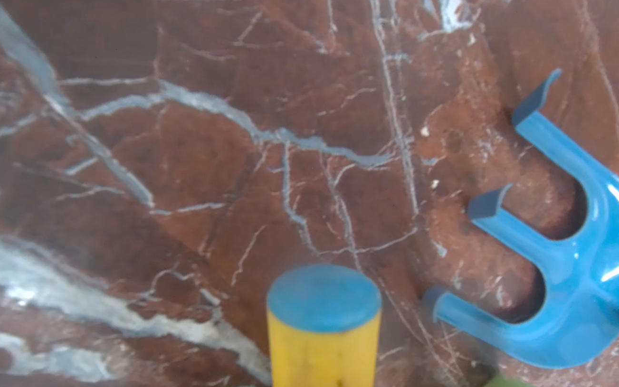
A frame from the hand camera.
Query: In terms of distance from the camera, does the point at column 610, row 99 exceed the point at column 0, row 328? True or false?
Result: true
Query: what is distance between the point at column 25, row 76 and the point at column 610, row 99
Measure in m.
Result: about 0.177m
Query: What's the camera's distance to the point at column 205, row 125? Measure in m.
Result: about 0.083m
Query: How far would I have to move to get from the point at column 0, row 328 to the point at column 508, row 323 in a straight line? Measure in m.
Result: about 0.148m
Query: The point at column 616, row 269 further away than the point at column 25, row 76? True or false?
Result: true
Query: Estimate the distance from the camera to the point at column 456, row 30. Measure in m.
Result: about 0.098m
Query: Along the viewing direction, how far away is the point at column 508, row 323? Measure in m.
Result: about 0.108m
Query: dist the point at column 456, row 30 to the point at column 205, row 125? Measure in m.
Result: about 0.077m
